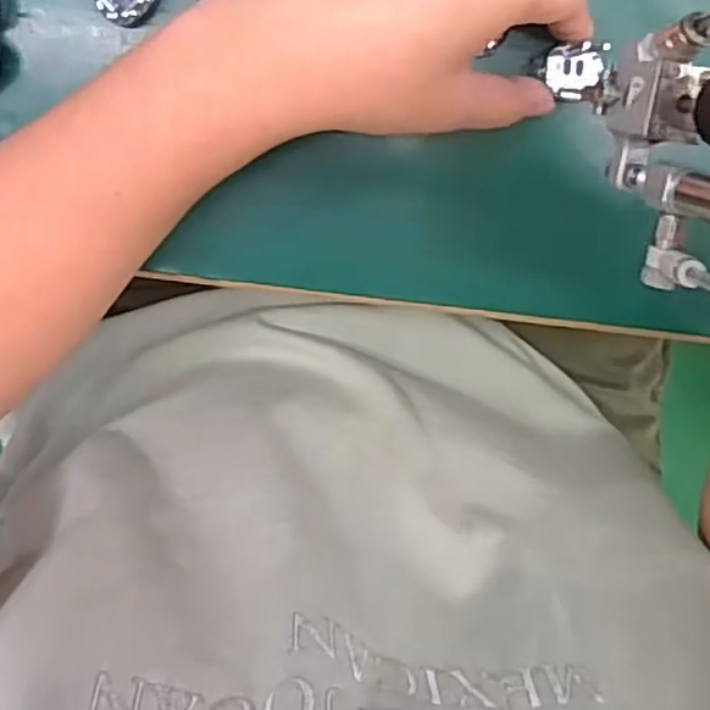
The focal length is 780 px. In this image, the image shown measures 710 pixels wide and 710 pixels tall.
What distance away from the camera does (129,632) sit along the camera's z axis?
0.272 m

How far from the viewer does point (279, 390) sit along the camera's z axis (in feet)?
1.264

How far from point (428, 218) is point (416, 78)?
0.118m

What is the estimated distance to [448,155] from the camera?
36.1 cm

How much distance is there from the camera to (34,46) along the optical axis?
30.1 cm

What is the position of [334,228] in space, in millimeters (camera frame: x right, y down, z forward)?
(-10, -62, 360)

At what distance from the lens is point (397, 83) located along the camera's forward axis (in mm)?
254

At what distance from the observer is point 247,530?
32.3 cm

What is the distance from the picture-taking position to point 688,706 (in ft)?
0.996

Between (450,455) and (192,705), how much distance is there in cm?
16.1

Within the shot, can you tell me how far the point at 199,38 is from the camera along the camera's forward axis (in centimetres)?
23.8

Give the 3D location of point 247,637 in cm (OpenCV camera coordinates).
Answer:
(-3.7, 8.6, 28.3)

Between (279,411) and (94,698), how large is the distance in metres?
0.151

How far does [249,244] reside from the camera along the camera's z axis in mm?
346

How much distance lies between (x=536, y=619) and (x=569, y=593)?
2.1 centimetres

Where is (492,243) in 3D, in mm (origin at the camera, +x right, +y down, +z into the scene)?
(64, -57, 372)

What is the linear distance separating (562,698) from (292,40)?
230mm
